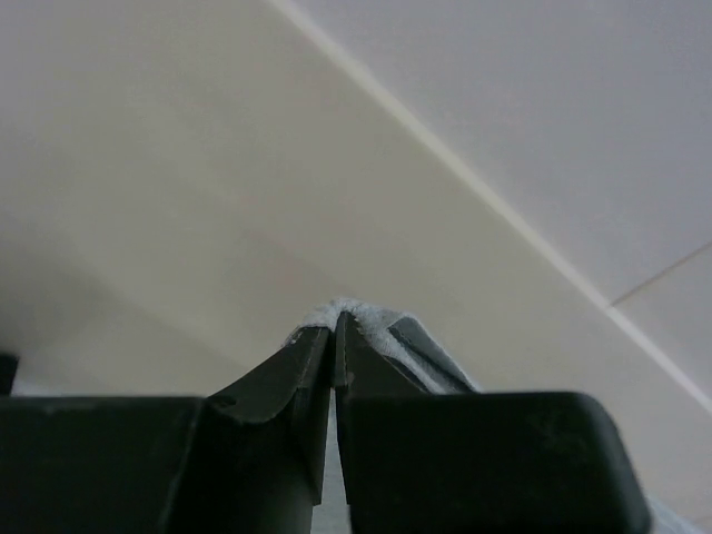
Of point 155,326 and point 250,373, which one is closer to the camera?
point 250,373

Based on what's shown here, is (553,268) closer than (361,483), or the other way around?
(361,483)

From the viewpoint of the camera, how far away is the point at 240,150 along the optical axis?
35.0 centimetres

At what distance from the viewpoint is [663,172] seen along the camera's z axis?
374 mm

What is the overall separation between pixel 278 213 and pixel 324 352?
0.283 metres

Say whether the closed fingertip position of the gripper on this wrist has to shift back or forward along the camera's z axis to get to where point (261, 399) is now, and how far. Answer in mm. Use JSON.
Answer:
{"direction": "back", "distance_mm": 75}

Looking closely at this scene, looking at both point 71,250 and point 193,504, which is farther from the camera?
point 71,250

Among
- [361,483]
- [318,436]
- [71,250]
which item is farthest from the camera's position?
[71,250]

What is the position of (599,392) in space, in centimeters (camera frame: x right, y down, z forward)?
(31.3, 14.8, 53.5)

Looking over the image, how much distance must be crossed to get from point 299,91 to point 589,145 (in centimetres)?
24.2

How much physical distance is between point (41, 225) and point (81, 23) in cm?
18.6

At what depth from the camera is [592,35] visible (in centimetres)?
31.2

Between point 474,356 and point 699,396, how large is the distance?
313 mm

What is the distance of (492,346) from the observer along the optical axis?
1.590 feet

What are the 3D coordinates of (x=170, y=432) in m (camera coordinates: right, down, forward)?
(-0.013, 0.012, 0.032)

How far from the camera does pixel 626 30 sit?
0.311m

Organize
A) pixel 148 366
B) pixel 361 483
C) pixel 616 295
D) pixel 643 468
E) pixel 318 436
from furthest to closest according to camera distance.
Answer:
pixel 643 468
pixel 148 366
pixel 616 295
pixel 318 436
pixel 361 483

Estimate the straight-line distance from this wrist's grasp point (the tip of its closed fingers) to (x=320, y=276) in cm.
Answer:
27.6

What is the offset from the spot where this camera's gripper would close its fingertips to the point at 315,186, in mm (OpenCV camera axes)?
(-23, -91, 221)

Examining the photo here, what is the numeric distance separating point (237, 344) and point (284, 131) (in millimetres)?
247

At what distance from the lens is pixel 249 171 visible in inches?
14.20

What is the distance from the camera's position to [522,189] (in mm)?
381

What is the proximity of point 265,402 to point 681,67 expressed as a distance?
1.336ft

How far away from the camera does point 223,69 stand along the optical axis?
31.5cm

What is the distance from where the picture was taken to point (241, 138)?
1.130 ft

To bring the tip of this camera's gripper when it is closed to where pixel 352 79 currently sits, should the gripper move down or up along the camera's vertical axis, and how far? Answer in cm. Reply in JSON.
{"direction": "up", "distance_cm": 16.2}

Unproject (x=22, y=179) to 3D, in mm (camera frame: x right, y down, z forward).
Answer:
(-276, -79, 364)
